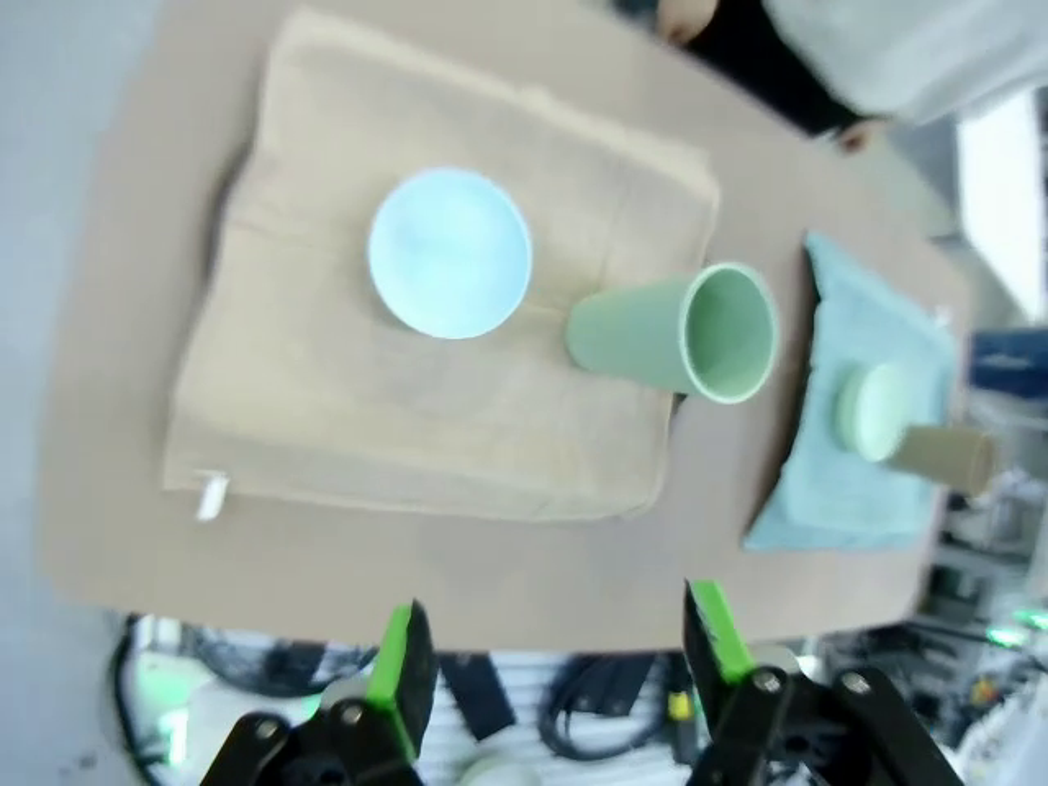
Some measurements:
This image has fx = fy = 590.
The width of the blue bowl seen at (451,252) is 12 cm.
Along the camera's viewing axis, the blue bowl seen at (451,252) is 41 cm out.
